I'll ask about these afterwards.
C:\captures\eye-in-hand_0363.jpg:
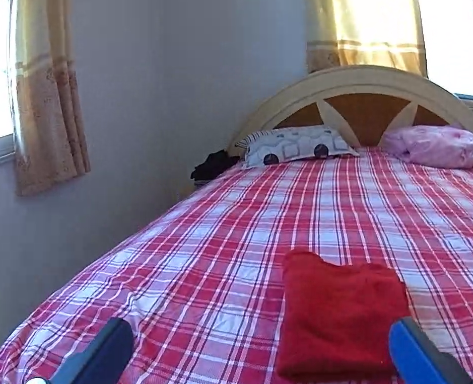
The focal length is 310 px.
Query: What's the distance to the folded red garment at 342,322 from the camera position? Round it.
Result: About 0.4 m.
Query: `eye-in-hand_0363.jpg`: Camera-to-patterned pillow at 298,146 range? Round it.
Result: 1.6 m from the camera.
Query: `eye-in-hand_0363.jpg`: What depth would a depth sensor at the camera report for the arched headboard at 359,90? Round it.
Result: 1.8 m from the camera.
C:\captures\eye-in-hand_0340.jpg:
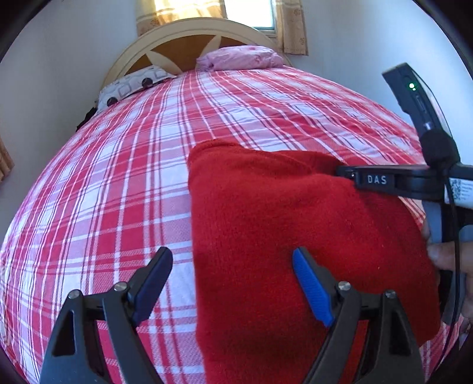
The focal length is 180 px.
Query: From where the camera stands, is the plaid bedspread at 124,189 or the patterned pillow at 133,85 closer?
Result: Going with the plaid bedspread.
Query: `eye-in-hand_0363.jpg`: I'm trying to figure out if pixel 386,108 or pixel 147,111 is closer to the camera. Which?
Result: I'd say pixel 386,108.
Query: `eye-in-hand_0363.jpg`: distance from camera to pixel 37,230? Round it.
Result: 1.2 m, roughly.
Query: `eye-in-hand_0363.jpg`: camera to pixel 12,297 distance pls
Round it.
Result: Close to 1.0 m.
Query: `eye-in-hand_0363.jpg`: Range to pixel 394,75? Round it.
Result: Close to 1.7 m.
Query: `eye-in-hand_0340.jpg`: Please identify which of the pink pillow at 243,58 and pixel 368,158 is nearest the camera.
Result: Pixel 368,158 is the nearer one.
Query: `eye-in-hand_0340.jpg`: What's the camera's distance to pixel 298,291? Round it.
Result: 0.1 m from the camera.
